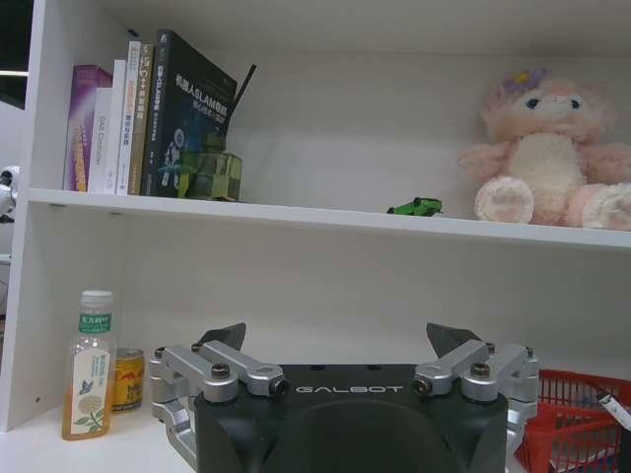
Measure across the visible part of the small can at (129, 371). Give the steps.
Actual size: about 9.6 cm
Edge pixels: (126, 410), (131, 349)
Apparent size = sqrt((131 - 126)^2 + (410 - 349)^2) = 61 px
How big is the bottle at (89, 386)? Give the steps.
Actual size: about 20.6 cm
Edge pixels: (85, 438), (99, 291)
Apparent size = sqrt((99 - 85)^2 + (438 - 291)^2) = 148 px
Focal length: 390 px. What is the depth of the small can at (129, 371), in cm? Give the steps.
Depth = focal length * actual size / apparent size = 390 * 9.6 / 61 = 61.4 cm
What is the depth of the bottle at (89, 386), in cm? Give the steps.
Depth = focal length * actual size / apparent size = 390 * 20.6 / 148 = 54.3 cm
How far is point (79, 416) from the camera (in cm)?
53.2
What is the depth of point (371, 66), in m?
0.72
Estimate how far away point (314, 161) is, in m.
0.73
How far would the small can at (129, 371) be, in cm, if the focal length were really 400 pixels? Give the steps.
Depth = focal length * actual size / apparent size = 400 * 9.6 / 61 = 63.0 cm
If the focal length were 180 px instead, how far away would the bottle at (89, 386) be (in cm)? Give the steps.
Depth = focal length * actual size / apparent size = 180 * 20.6 / 148 = 25.1 cm
